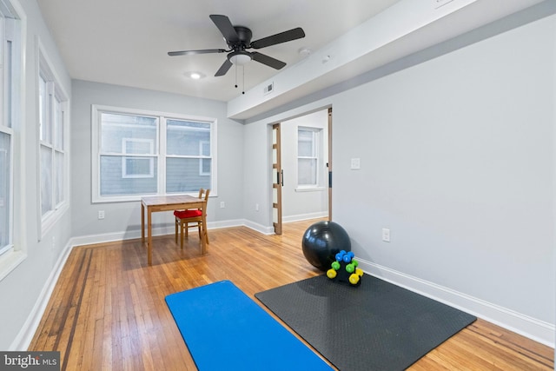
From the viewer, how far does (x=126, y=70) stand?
371cm

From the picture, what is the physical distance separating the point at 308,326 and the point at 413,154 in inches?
70.1

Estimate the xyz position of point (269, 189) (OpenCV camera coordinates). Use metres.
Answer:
(-0.15, 0.08, 4.88)

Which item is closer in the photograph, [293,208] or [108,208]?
[108,208]

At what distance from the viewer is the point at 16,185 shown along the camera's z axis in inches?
66.4

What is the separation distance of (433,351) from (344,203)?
1.78 m

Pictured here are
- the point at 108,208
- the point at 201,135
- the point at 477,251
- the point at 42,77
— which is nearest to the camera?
the point at 477,251

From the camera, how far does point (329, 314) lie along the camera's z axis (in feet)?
6.78

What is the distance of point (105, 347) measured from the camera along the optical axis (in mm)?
1709

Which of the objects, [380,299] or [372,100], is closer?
[380,299]

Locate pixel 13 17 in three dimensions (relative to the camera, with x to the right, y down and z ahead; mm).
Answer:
(-1712, -1085, 1725)

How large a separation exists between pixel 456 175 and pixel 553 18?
115cm

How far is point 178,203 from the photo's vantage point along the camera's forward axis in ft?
11.0

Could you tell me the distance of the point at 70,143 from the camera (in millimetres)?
3992

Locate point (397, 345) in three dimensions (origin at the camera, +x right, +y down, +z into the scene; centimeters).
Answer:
(76, 102, 170)

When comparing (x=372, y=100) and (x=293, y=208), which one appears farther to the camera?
(x=293, y=208)

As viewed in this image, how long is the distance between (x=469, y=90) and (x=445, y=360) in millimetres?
1939

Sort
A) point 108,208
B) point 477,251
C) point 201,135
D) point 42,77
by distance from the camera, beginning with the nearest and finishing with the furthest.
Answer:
point 477,251 → point 42,77 → point 108,208 → point 201,135

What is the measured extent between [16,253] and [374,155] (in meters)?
3.02

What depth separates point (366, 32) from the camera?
2.49 meters

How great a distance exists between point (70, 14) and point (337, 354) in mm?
3491

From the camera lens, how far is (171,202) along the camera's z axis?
3.34 metres

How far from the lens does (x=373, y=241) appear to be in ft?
9.46
